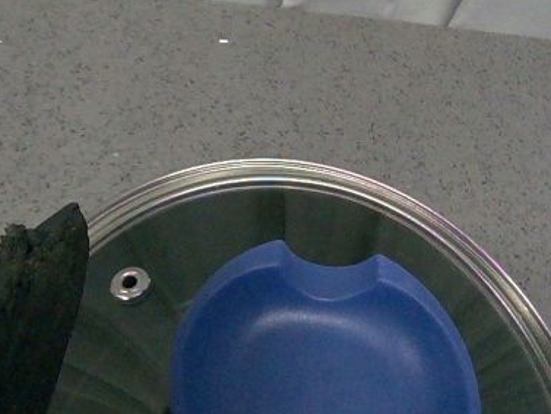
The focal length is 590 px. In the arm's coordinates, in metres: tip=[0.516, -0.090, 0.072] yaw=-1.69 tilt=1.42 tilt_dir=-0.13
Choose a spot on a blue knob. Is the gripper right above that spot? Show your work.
Blue knob: pixel (323, 375)
Where the gripper would land: (308, 307)
Gap right in the picture: about 0.003 m
Gap up in the picture: about -0.012 m
Picture right, in the arm's axes = (cos(yaw), sin(yaw)) = (cos(-1.69), sin(-1.69)) = (-0.119, -0.993)
Picture up, in the arm's axes = (-sin(yaw), cos(yaw)) = (0.993, -0.119)
Move = gap right * picture right + gap up * picture up = 0.003 * (-0.119, -0.993) + (-0.012) * (0.993, -0.119) = (-0.012, -0.002) m
New position = tip + move = (0.516, -0.090) + (-0.012, -0.002) = (0.504, -0.092) m
Length of the move = sqrt((-0.012)^2 + (-0.002)^2) = 0.012 m
Lined up (within 0.02 m)? 0.012 < 0.02, so yes
